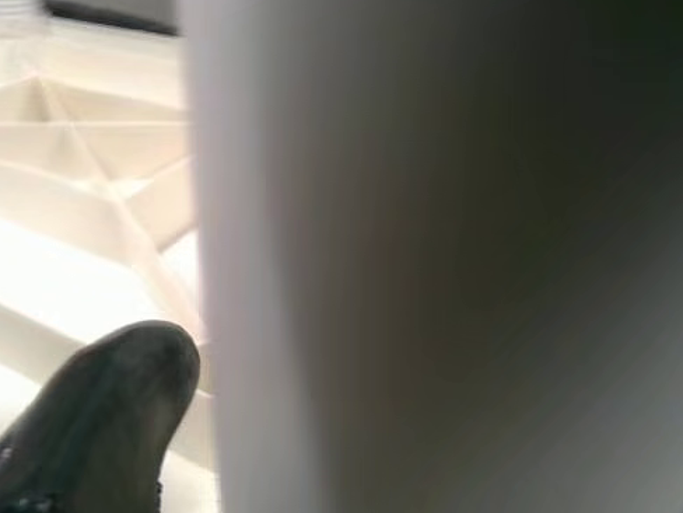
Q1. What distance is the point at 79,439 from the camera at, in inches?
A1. 2.3

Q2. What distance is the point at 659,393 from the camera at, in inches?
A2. 2.0

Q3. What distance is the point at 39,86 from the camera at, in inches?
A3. 15.3

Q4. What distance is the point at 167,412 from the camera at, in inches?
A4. 2.8

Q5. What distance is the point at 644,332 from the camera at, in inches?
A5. 2.0

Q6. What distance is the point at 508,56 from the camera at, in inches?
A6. 1.7

